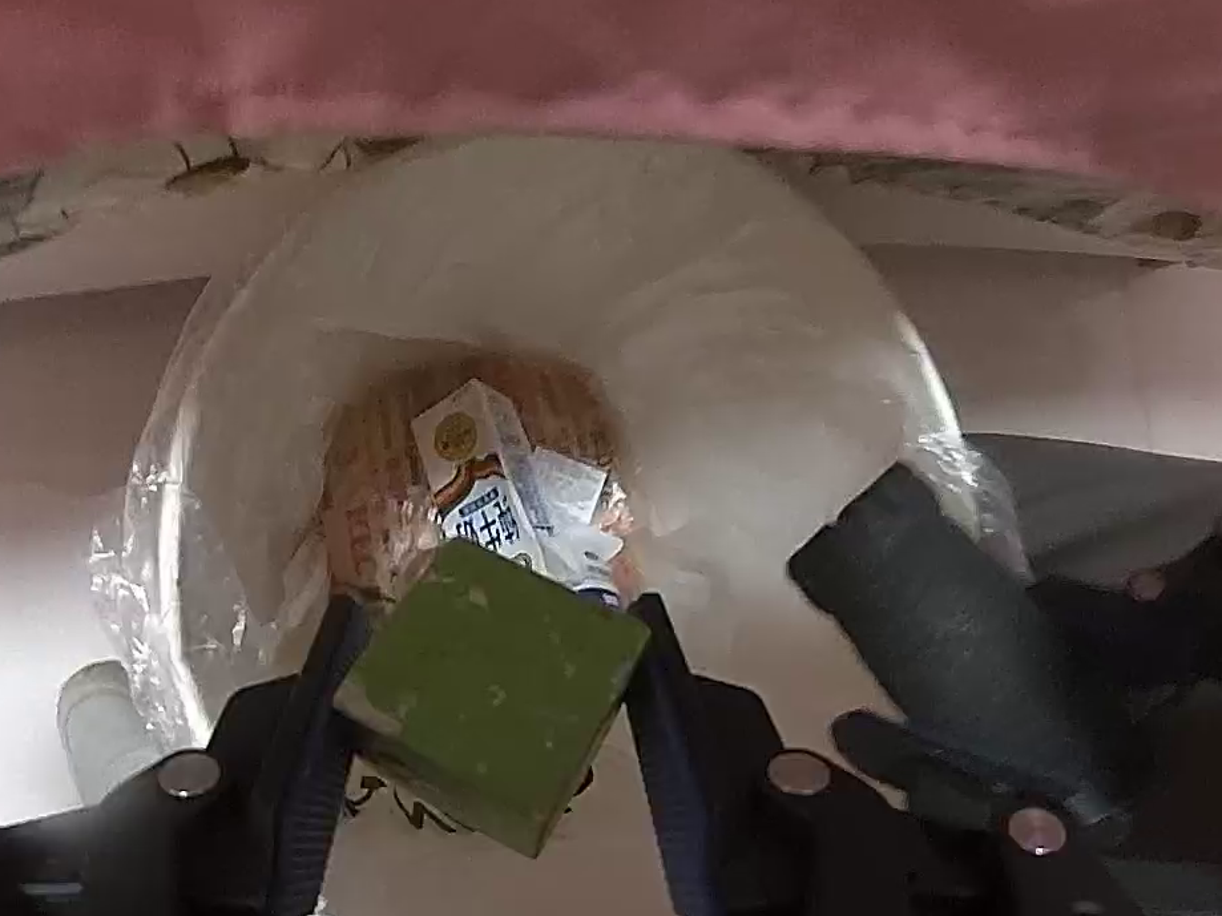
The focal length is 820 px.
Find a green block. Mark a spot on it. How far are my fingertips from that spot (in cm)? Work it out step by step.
Where the fingertips would meet: pixel (501, 633), depth ≈ 13.1 cm
Green block: pixel (489, 686), depth ≈ 9.3 cm
Forward = object depth - fingertip depth = 9.3 - 13.1 = -3.8 cm
Right of the fingertips ≈ -0.1 cm
Down from the fingertips ≈ -0.3 cm
Distance = sqrt(forward^2 + right^2 + down^2) = sqrt((-3.8)^2 + (-0.1)^2 + (-0.3)^2) = 3.8 cm
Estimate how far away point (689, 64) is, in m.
0.092
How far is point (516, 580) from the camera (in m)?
0.102
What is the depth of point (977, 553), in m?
0.128
